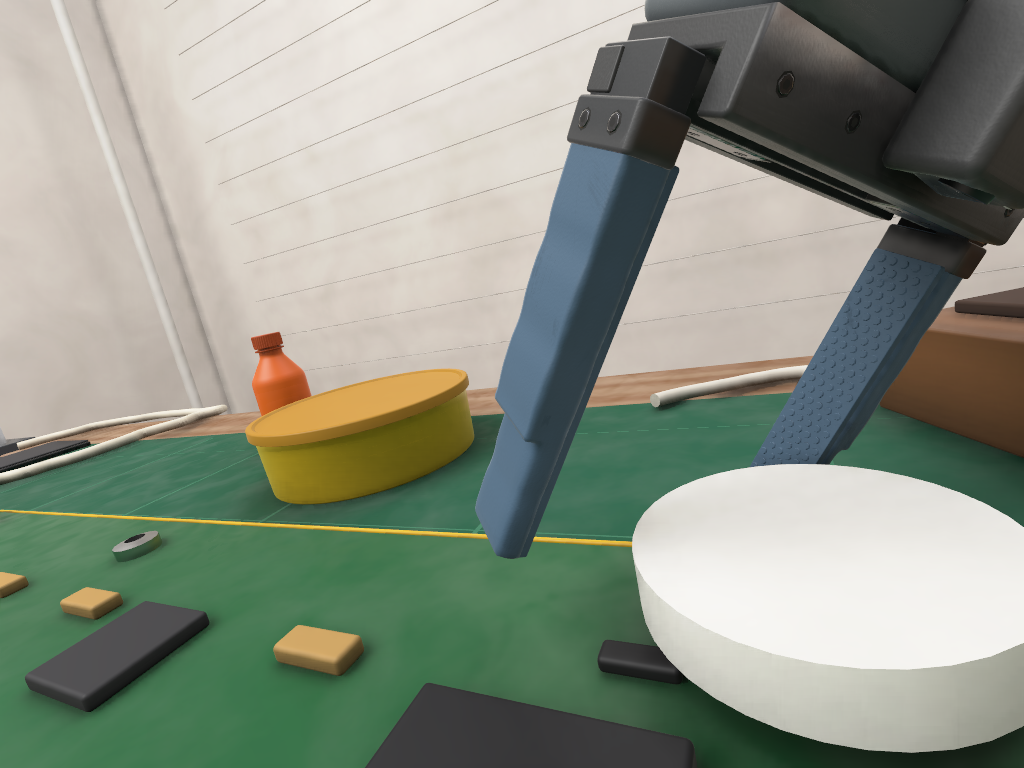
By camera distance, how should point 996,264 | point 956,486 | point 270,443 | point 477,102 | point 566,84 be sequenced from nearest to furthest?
point 956,486 → point 270,443 → point 996,264 → point 566,84 → point 477,102

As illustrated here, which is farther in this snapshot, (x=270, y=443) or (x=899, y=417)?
(x=270, y=443)

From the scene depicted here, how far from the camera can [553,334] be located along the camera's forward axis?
0.419ft

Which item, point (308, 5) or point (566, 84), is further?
point (308, 5)

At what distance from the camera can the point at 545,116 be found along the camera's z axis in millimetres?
1688

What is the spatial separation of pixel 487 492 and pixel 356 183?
2171 mm

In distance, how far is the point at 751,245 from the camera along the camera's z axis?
1.544 meters

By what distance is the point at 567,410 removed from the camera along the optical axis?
0.447ft

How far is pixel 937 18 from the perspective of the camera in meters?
0.107

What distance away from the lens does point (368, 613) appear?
217 millimetres

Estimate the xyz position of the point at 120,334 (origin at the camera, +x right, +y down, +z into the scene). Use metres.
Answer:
(-1.812, -0.229, 2.341)

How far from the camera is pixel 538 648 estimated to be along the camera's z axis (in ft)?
0.579

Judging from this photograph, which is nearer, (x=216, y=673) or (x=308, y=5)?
(x=216, y=673)

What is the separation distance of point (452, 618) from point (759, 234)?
1.628 meters

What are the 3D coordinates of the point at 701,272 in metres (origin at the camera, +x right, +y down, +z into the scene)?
(0.608, -0.358, 1.623)

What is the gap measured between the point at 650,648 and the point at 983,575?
87mm

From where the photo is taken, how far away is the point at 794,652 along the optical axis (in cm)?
10.8

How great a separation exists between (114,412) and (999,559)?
289.6cm

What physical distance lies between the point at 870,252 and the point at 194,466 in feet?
5.524

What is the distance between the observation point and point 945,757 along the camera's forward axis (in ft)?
0.383

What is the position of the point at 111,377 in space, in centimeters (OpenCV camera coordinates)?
(-181.6, -2.9, 229.2)

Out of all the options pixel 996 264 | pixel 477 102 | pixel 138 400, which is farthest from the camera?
pixel 138 400

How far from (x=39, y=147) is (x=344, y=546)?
286.7 centimetres
